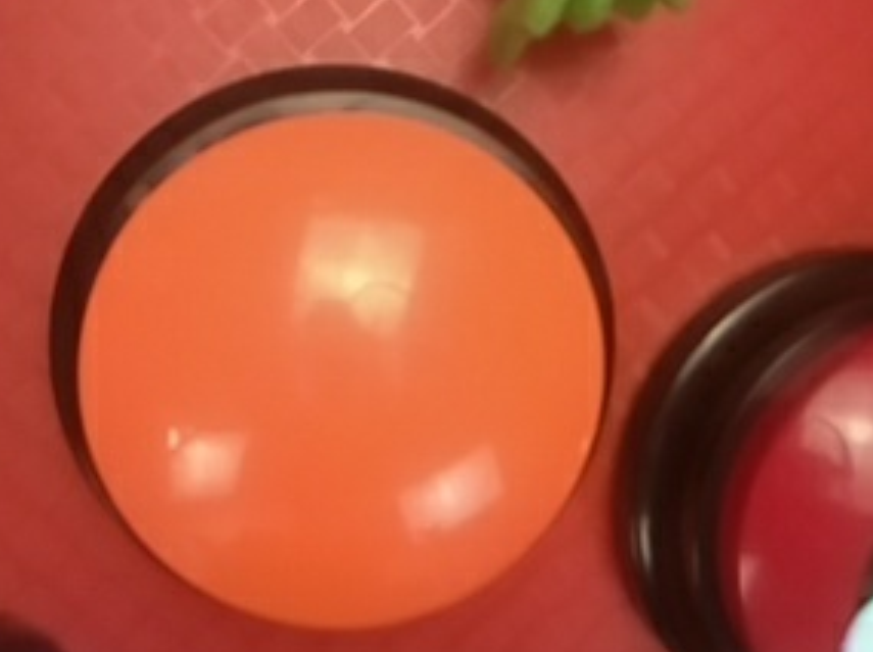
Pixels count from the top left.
(1) width of the orange button @ (341, 374) in centimeters? Roughly is fine.
Solution: approximately 7 cm
